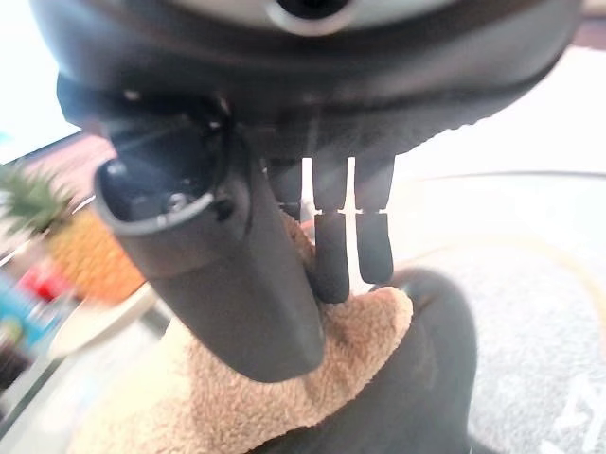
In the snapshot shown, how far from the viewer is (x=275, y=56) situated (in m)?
0.04

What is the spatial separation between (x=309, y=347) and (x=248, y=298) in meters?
0.03

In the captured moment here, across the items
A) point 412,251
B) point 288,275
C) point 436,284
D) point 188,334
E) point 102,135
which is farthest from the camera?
point 412,251

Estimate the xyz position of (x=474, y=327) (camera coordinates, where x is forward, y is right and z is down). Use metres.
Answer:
(0.139, 0.083, 0.045)

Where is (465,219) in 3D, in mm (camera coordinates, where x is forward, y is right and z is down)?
(201, 114, -11)

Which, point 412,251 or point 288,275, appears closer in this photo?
point 288,275

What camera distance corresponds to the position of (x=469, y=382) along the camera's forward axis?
13.0 centimetres

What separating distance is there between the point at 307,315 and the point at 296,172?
5.9 cm

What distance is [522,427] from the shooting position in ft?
0.38

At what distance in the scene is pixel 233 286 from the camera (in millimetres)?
62

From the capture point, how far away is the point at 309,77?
1.84 inches

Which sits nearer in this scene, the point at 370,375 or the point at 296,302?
the point at 296,302

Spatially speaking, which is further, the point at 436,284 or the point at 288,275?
the point at 436,284

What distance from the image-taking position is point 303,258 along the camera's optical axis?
102 mm

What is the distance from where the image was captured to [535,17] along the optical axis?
0.134 feet

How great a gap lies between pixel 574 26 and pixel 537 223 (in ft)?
0.52

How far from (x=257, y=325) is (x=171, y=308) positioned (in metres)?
0.02

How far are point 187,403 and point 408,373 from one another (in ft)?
0.32

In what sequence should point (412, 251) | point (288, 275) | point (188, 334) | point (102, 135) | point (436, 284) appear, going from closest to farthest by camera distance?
point (102, 135)
point (288, 275)
point (188, 334)
point (436, 284)
point (412, 251)

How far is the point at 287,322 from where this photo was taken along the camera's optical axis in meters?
0.07

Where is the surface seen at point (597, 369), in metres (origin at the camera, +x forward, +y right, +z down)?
(0.114, 0.119, 0.055)

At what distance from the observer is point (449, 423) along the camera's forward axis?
0.13 m

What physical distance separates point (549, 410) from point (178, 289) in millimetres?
151
